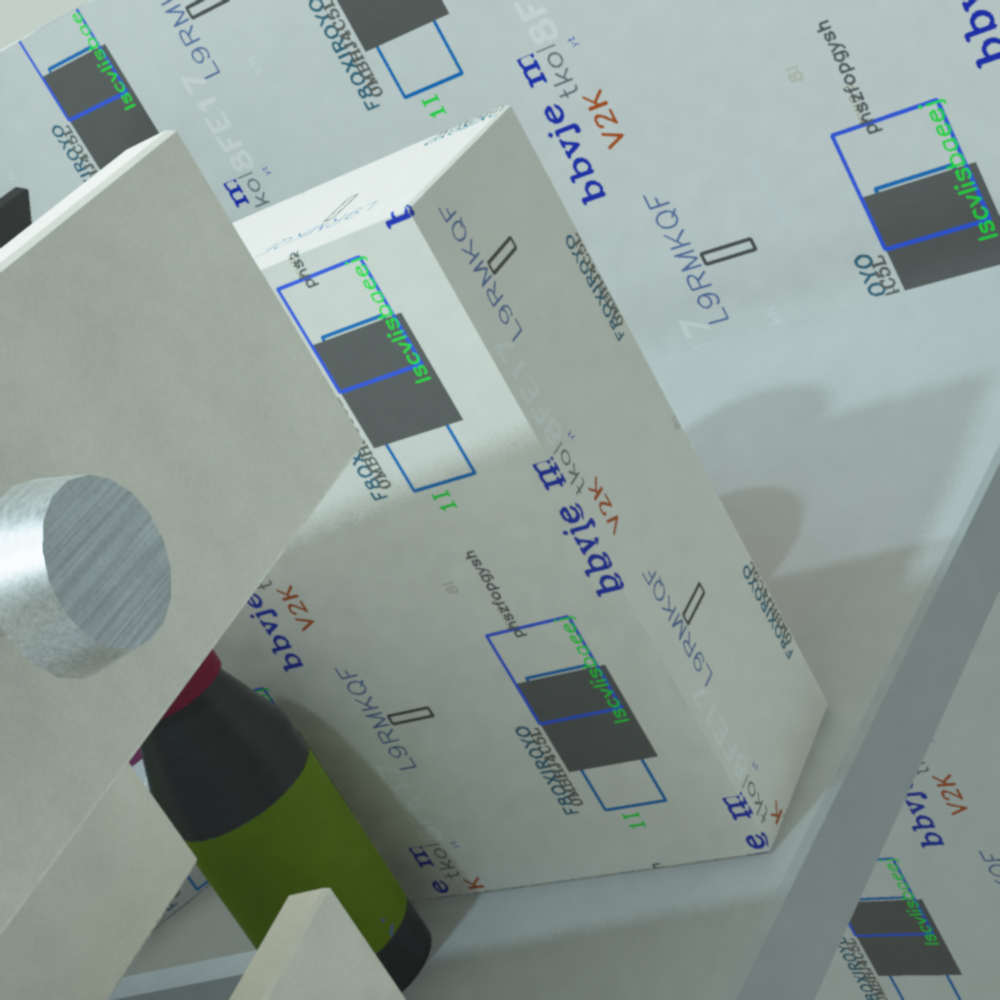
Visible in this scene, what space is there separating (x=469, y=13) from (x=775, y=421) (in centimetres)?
26.5

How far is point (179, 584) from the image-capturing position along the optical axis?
0.301 metres

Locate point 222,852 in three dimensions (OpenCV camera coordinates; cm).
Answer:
(-7.5, 9.6, 50.4)

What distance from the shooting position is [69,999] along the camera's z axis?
0.392 m

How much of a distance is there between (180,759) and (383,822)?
78mm

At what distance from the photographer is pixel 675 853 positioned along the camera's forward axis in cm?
51.0

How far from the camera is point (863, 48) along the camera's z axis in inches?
31.06

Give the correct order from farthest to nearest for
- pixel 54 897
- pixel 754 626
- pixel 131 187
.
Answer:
pixel 754 626, pixel 54 897, pixel 131 187

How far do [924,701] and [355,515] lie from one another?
0.612ft

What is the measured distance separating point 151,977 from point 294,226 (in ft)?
0.628

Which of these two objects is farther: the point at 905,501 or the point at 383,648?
the point at 905,501

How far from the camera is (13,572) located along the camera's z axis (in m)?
0.238

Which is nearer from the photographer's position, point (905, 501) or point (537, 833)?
point (537, 833)

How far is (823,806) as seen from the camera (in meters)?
0.504

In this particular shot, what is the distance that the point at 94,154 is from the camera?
3.400 ft

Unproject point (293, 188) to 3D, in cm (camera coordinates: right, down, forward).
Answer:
(-10.9, -16.4, 98.2)

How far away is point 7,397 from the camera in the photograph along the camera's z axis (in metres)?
0.280
